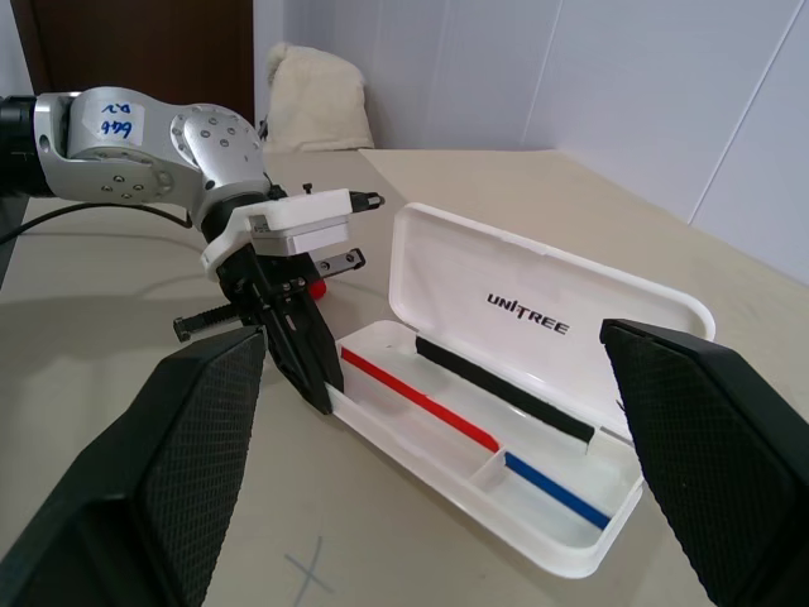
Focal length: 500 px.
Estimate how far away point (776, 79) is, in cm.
60.2
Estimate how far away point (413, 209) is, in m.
0.325
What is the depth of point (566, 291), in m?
0.278
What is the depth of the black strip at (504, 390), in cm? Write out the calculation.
Physical size ≈ 13.4 cm
Endpoints: (416, 343), (591, 437)
Apparent size = sqrt((591 - 416)^2 + (437 - 343)^2) = 199 px
Depth = focal length * physical size / apparent size = 500 * 13.4 / 199 = 33.7 cm
